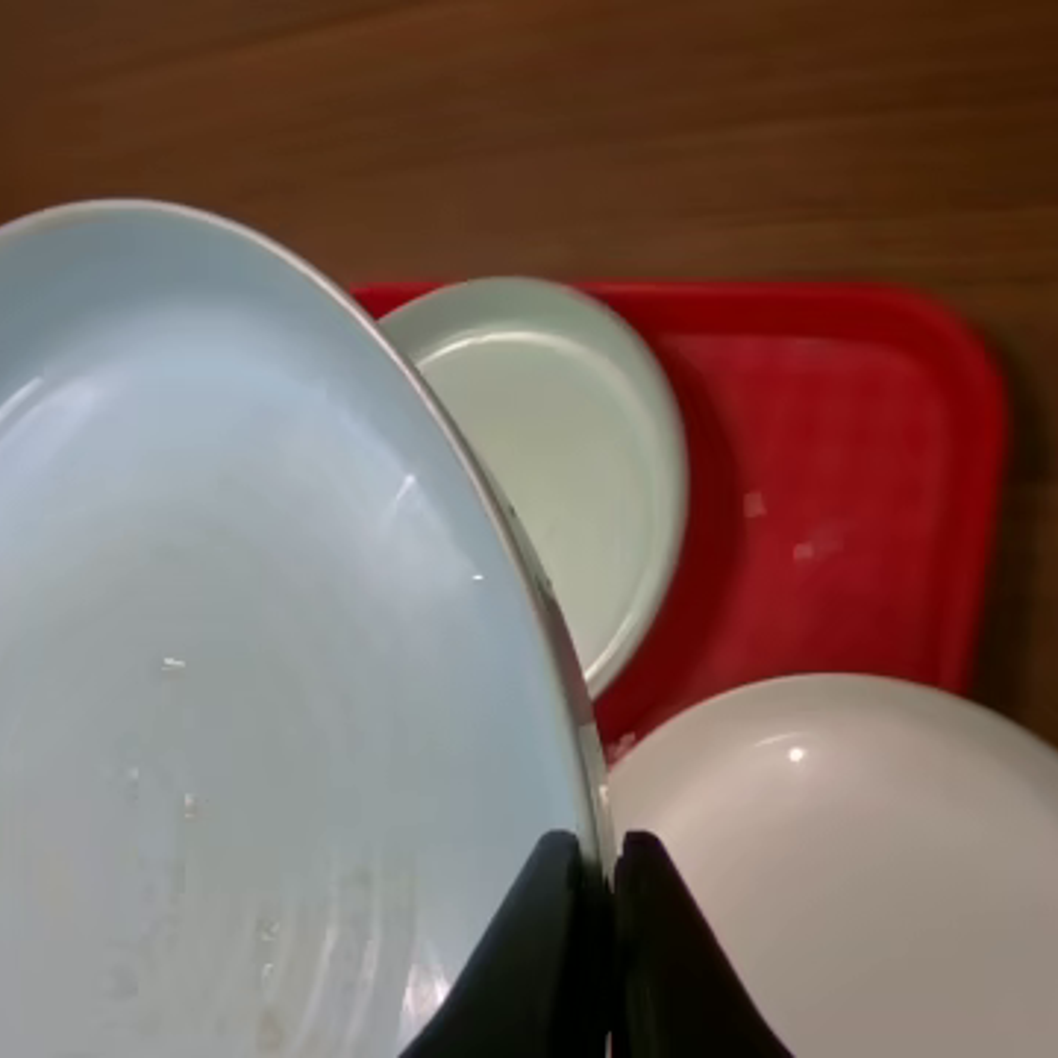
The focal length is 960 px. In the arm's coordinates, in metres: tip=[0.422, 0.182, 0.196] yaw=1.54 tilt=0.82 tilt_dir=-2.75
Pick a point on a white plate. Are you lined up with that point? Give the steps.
White plate: pixel (933, 886)
Where the gripper would land if lowered straight down: (878, 846)
Offset right in the image ~ 0.012 m
Offset up in the image ~ -0.011 m
Image right, in the arm's axes = (cos(yaw), sin(yaw)) = (cos(1.54), sin(1.54)) = (0.031, 1.000)
Image up, in the arm's axes = (-sin(yaw), cos(yaw)) = (-1.000, 0.031)
Move = offset right * image right + offset up * image up = 0.012 * (0.031, 1.000) + (-0.011) * (-1.000, 0.031) = (0.011, 0.012) m
Target = tip + move = (0.422, 0.182) + (0.011, 0.012) = (0.433, 0.194) m
Distance to move = sqrt(0.011**2 + 0.012**2) = 0.016 m
Lined up (within 0.02 m)? 0.016 < 0.02, so yes
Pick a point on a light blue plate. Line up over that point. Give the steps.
Light blue plate: pixel (142, 648)
Where the gripper would land if lowered straight down: (878, 846)
Offset right in the image ~ -0.070 m
Offset up in the image ~ 0.027 m
Image right, in the arm's axes = (cos(yaw), sin(yaw)) = (cos(1.54), sin(1.54)) = (0.031, 1.000)
Image up, in the arm's axes = (-sin(yaw), cos(yaw)) = (-1.000, 0.031)
Move = offset right * image right + offset up * image up = -0.070 * (0.031, 1.000) + 0.027 * (-1.000, 0.031) = (-0.029, -0.069) m
Target = tip + move = (0.422, 0.182) + (-0.029, -0.069) = (0.393, 0.113) m
Distance to move = sqrt((-0.029)**2 + (-0.069)**2) = 0.075 m
Lined up already (within 0.02 m)? 0.075 >= 0.02, so no
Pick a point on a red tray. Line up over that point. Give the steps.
Red tray: pixel (844, 442)
Where the gripper would land if lowered straight down: (878, 846)
Offset right in the image ~ -0.004 m
Offset up in the image ~ 0.123 m
Image right, in the arm's axes = (cos(yaw), sin(yaw)) = (cos(1.54), sin(1.54)) = (0.031, 1.000)
Image up, in the arm's axes = (-sin(yaw), cos(yaw)) = (-1.000, 0.031)
Move = offset right * image right + offset up * image up = -0.004 * (0.031, 1.000) + 0.123 * (-1.000, 0.031) = (-0.123, 0.000) m
Target = tip + move = (0.422, 0.182) + (-0.123, 0.000) = (0.299, 0.182) m
Distance to move = sqrt((-0.123)**2 + 0.000**2) = 0.123 m
Lined up already (within 0.02 m)? 0.123 >= 0.02, so no
